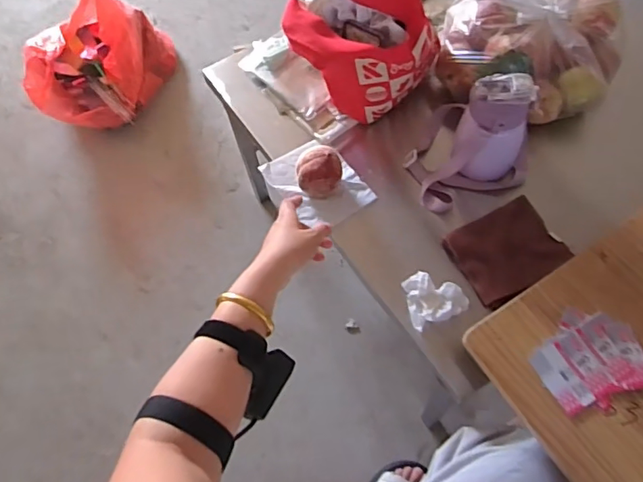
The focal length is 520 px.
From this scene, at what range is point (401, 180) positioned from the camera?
866 mm

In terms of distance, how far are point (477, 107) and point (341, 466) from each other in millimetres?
793

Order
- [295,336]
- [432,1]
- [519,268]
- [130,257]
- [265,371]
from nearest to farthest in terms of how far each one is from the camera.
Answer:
[265,371] < [519,268] < [432,1] < [295,336] < [130,257]

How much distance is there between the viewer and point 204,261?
143.2 cm

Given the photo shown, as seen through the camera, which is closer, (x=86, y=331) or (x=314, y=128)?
(x=314, y=128)

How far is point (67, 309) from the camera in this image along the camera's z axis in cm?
135.0

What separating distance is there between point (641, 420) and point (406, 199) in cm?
44.1

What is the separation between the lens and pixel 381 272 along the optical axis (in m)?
0.80

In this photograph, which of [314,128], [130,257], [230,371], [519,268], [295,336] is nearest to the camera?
[230,371]

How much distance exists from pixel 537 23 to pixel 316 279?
73.1 centimetres

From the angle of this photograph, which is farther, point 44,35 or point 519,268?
point 44,35

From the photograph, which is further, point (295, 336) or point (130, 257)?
point (130, 257)

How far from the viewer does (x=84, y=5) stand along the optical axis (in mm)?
1425

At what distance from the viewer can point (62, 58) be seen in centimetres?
147.5

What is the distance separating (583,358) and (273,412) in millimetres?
680

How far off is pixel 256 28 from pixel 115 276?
934 millimetres

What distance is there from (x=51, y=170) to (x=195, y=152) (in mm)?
435

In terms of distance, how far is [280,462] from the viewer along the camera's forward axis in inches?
43.62

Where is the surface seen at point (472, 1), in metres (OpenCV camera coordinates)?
(0.262, -0.416, 0.878)

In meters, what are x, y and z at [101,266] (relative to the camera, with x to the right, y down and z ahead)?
(-0.580, 0.065, 1.381)

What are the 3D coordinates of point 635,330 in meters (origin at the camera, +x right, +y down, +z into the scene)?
(0.417, 0.118, 0.678)

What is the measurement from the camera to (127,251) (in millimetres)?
1393

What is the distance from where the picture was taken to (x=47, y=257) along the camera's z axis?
54.46 inches
